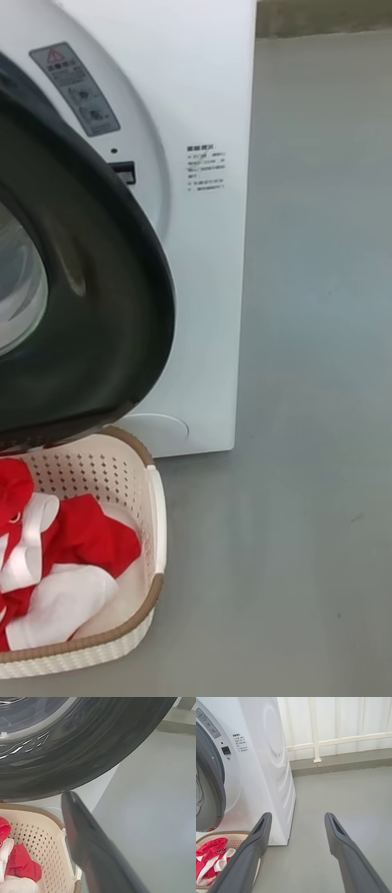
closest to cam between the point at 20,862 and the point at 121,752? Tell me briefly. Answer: Should be the point at 121,752.
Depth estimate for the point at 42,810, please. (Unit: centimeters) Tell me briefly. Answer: Maybe 53.7 cm.
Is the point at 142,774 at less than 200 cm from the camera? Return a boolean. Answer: true
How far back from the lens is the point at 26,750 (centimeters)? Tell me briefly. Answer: Estimated at 38.3 cm.
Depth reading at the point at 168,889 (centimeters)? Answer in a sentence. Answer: The point at 168,889 sits about 72.9 cm away.
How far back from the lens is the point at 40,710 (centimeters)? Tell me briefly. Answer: Approximately 38.5 cm.
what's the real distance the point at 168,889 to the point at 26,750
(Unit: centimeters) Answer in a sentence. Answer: It's about 55.8 cm.
